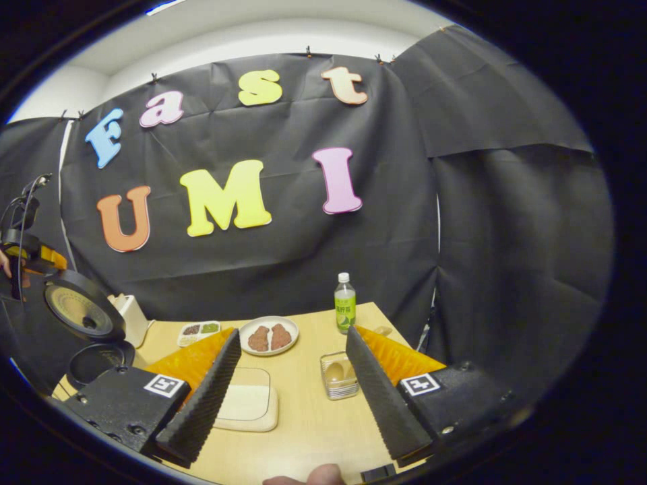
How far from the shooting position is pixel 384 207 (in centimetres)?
92.5

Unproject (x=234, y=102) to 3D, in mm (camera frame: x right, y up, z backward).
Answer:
(-362, 723, -710)

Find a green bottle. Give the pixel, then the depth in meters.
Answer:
(344, 311), 0.610 meters

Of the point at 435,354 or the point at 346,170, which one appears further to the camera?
the point at 435,354

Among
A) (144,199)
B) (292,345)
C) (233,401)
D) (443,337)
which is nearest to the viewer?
(233,401)

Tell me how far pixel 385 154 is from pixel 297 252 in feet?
2.106

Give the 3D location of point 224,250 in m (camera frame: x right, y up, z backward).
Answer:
(-0.404, -0.036, -0.825)

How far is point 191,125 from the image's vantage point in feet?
2.226

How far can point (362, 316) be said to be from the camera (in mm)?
715

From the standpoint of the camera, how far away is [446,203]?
2.880 ft

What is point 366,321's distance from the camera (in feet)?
2.237

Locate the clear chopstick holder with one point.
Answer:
(339, 377)

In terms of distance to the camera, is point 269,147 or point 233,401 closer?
point 233,401

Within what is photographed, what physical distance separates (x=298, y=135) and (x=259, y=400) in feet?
3.393

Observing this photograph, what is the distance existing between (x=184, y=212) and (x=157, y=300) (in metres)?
0.487

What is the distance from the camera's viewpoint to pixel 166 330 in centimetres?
61.8

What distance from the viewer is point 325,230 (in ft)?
2.921

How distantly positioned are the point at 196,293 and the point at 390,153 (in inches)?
44.52

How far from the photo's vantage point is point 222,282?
2.717 ft
